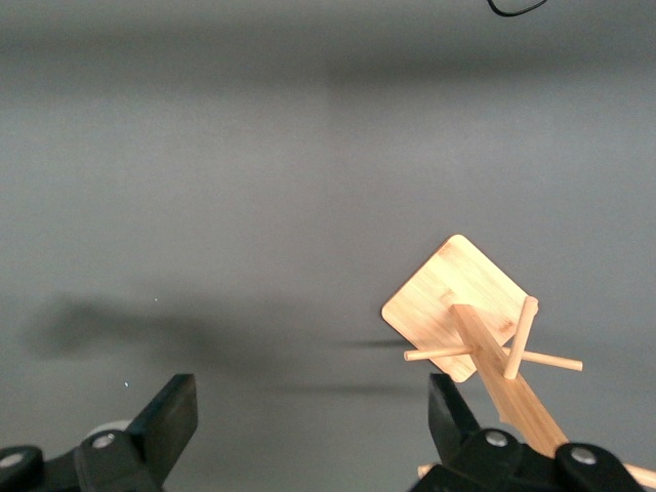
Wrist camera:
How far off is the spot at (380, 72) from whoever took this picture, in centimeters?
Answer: 53.9 centimeters or so.
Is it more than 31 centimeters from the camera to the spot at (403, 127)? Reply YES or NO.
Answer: YES.
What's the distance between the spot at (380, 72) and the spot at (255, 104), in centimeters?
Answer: Approximately 18.0 centimeters.
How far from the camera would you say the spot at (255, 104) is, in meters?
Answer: That's 0.561 meters.
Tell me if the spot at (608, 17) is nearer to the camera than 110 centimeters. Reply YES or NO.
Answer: YES.
